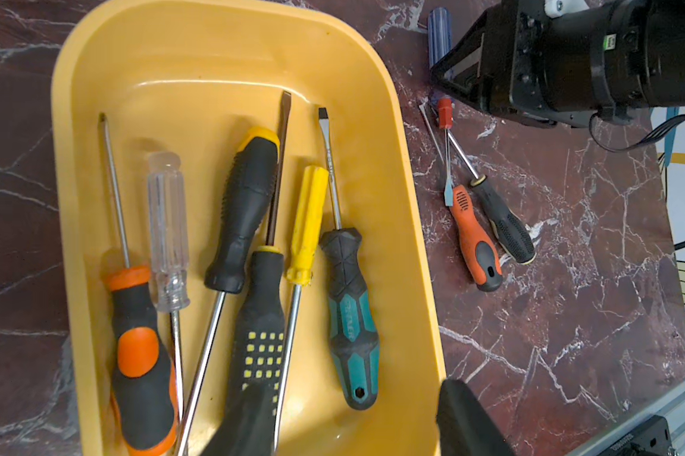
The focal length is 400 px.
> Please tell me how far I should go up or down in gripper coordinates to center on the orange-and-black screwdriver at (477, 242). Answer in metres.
It's 0.103 m down in the gripper's frame.
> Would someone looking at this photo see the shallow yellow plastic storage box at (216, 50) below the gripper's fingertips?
No.
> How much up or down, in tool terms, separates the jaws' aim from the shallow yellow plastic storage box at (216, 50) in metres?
Approximately 0.045 m up.
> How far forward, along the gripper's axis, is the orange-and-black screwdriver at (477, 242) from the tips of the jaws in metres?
0.198 m in the pointing direction.
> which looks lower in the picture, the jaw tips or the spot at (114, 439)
The spot at (114, 439) is lower in the picture.
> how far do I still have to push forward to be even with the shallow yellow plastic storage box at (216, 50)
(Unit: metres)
Something like 0.159 m.
